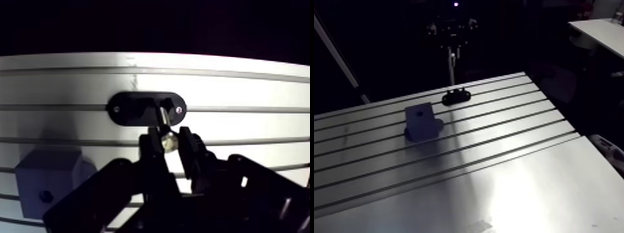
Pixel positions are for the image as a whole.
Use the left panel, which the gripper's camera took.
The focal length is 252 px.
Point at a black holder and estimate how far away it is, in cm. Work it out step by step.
Location: (134, 109)
Opposite edges: (105, 109), (187, 109)
Apparent span = 187 - 105 = 82 px
True span ~ 10.7 cm
Depth = focal length * true span / apparent span = 252 * 10.7 / 82 = 32.9 cm
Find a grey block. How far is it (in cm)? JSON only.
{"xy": [47, 174], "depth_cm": 28.0}
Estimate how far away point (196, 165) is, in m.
0.134
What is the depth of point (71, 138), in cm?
34.4
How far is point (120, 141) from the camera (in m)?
0.349
